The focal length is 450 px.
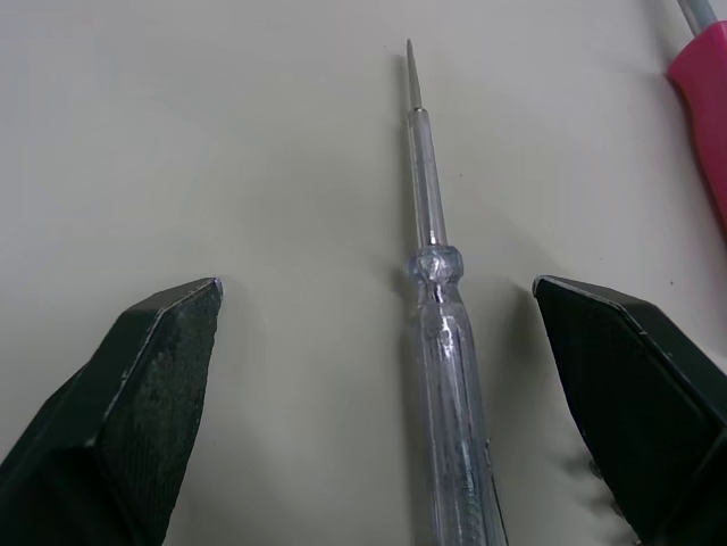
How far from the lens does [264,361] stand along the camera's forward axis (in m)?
0.094

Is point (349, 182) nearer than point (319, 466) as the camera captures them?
No

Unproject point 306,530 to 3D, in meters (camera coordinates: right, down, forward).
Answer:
(-0.011, 0.048, 0.083)

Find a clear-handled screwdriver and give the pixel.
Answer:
(437,330)

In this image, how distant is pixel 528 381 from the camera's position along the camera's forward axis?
95 mm

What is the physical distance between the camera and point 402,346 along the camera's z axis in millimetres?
96

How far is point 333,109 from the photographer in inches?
4.60

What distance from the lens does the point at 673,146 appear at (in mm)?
130

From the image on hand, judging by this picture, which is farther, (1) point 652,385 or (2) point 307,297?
(2) point 307,297

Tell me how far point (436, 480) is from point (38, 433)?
0.062 meters

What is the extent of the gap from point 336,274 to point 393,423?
34mm

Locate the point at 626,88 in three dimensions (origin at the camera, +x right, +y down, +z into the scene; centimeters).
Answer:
(8.1, -5.7, 13.6)

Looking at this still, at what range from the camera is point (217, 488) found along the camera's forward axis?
8.4cm

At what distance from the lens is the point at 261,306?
9.8 cm

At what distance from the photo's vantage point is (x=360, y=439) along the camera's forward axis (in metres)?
0.089

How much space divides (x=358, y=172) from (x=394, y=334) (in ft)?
0.136

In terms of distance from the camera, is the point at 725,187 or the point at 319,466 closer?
the point at 319,466

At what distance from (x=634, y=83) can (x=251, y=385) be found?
0.143 meters
